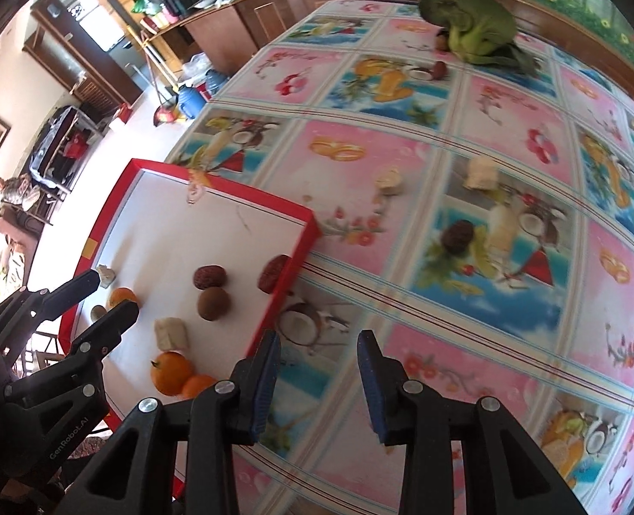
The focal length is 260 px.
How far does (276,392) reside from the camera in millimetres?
169

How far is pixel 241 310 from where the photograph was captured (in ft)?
0.626

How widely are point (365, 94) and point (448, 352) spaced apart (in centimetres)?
25.5

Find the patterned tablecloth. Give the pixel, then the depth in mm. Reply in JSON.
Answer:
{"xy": [472, 322], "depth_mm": 151}

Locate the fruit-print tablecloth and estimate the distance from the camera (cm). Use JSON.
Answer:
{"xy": [472, 343], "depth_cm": 14.7}

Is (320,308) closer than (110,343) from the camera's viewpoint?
No

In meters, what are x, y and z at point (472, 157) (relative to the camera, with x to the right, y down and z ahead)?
(0.133, -0.087, 0.187)

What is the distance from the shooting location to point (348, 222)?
0.198 m

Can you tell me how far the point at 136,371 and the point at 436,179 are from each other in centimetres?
31.8

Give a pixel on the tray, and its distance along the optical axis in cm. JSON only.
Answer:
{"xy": [296, 253], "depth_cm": 17.3}

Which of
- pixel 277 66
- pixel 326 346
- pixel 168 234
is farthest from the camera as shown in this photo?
pixel 277 66

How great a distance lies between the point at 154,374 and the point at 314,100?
0.302m

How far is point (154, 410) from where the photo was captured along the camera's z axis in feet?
0.197

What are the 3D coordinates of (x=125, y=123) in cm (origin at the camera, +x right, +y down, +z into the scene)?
(-218.3, -156.0, 214.1)

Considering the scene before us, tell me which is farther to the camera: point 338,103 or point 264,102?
point 264,102

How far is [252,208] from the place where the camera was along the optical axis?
219mm

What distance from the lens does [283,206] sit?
18.9cm

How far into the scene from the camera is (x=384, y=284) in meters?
0.176

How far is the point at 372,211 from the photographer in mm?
196

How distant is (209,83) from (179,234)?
146.9 centimetres
